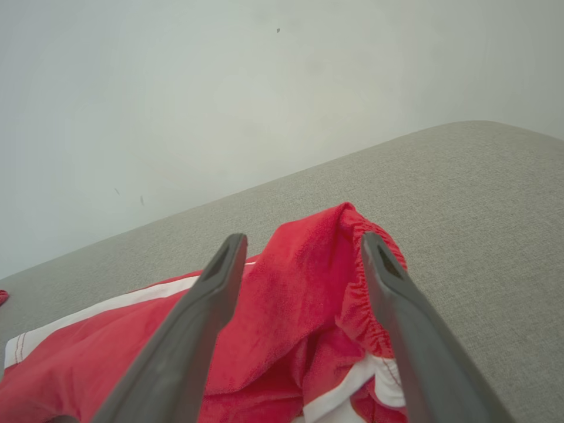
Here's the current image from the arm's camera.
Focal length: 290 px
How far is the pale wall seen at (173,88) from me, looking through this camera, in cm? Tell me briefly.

I'd say 51.5 cm.

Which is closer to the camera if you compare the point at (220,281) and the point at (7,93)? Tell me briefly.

The nearer one is the point at (220,281).

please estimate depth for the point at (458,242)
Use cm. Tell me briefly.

It's roughly 20.9 cm from the lens.

